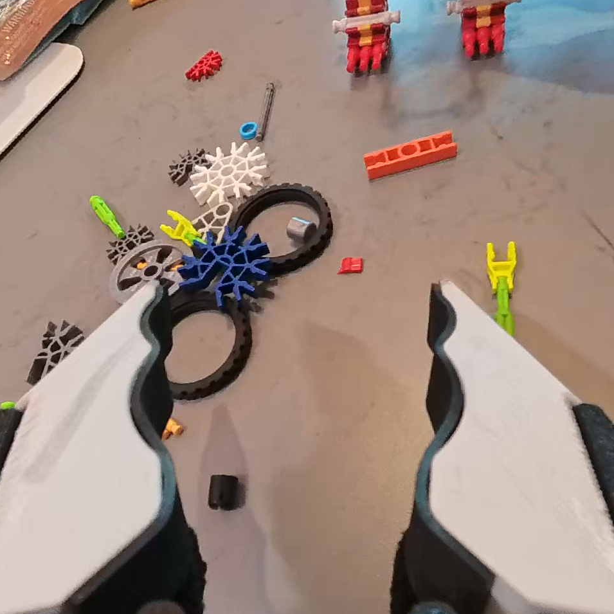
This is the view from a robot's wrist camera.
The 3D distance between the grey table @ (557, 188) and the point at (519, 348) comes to 12.2 cm.
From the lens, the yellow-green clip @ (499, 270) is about 18.3 cm away.
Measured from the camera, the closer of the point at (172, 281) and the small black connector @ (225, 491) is the small black connector @ (225, 491).
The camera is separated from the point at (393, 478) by 15.8 cm.
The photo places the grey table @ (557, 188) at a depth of 20.0 cm.
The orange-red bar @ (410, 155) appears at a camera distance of 22.0 cm.
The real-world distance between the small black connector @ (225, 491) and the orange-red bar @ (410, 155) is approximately 15.2 cm.
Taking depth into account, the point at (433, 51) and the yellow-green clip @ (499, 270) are 13.7 cm apart.
